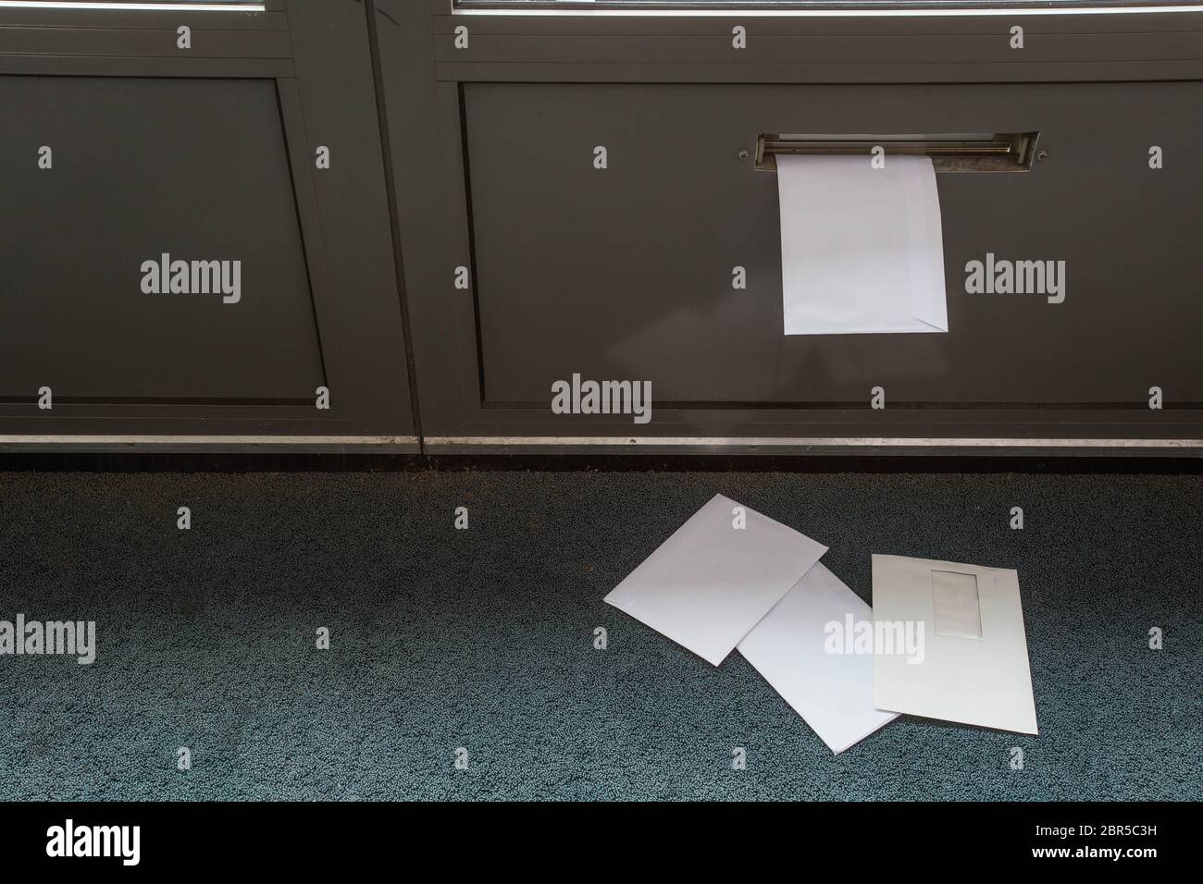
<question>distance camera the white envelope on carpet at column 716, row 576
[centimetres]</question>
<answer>159.0 centimetres</answer>
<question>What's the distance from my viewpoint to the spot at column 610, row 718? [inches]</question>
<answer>57.4 inches</answer>
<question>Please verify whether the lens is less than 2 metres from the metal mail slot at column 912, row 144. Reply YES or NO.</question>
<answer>YES</answer>
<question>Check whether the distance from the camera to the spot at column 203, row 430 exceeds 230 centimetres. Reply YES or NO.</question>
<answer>NO</answer>
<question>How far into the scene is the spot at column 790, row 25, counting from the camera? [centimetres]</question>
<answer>143.9 centimetres</answer>
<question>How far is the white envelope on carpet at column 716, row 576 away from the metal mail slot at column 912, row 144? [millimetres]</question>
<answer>475 millimetres</answer>
